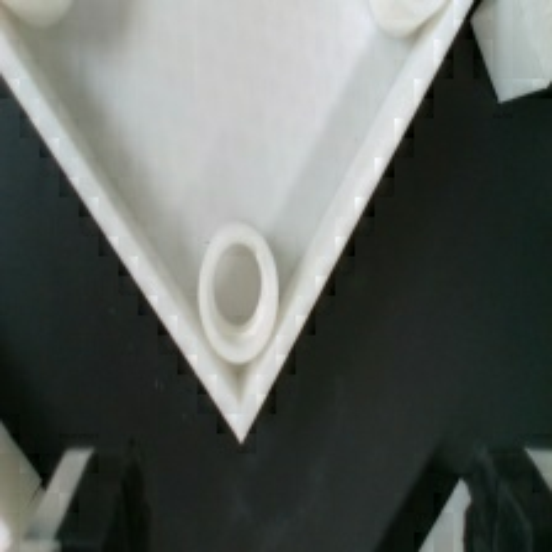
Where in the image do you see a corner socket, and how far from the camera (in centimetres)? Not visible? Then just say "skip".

(240, 292), 18.3 cm

